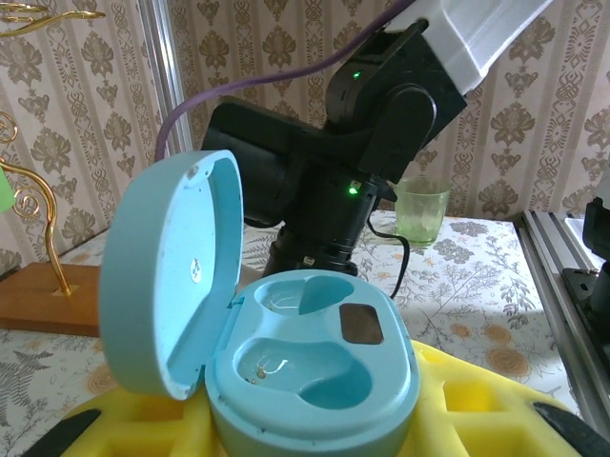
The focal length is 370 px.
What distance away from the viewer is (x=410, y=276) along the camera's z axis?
0.512 meters

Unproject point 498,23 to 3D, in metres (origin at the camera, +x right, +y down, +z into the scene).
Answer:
(0.112, -0.121, 0.216)

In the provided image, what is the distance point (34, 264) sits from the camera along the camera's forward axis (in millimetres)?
547

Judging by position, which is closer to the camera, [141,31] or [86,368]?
[86,368]

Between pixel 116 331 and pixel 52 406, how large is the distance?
0.393 m

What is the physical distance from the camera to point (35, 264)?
1.794ft

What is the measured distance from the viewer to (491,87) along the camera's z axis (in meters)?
0.616

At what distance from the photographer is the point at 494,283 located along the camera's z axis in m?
0.488

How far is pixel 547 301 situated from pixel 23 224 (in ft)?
2.428

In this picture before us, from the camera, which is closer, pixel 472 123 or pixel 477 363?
pixel 477 363

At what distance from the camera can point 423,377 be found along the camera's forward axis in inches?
2.73

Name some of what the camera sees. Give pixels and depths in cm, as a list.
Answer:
- charging case [381,394]: 6.0 cm

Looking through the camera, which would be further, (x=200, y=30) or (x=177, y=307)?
(x=200, y=30)

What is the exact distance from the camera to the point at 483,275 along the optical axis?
50.4 centimetres

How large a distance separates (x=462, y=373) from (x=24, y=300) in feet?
1.842

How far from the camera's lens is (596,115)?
23.12 inches

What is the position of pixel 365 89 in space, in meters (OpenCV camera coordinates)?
(0.033, -0.079, 0.211)

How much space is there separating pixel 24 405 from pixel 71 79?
505mm
